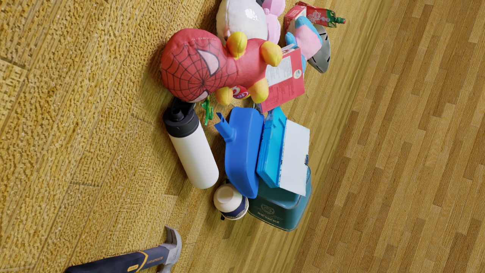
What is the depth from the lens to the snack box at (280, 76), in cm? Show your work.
Edge pixels: (286, 46), (267, 111)
Actual span across the view ≈ 18.2 cm
Span in pixels = √((286 - 267)² + (111 - 46)²) = 68 px
Focal length ≈ 350 px
Depth = focal length · actual span / span in pixels = 350 · 18.2 / 68 = 93.7 cm
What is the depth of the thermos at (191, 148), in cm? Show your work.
Edge pixels: (174, 97), (207, 188)
Actual span across the view ≈ 20.1 cm
Span in pixels = √((207 - 174)² + (188 - 97)²) = 97 px
Depth = focal length · actual span / span in pixels = 350 · 20.1 / 97 = 72.5 cm
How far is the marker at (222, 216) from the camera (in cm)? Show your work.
Edge pixels: (228, 180), (222, 220)
Actual span across the view ≈ 12.1 cm
Span in pixels = √((228 - 222)² + (220 - 180)²) = 40 px
Depth = focal length · actual span / span in pixels = 350 · 12.1 / 40 = 105.9 cm
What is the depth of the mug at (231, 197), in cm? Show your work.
Edge pixels: (216, 189), (243, 216)
Actual span across the view ≈ 10.5 cm
Span in pixels = √((243 - 216)² + (216 - 189)²) = 38 px
Depth = focal length · actual span / span in pixels = 350 · 10.5 / 38 = 96.7 cm
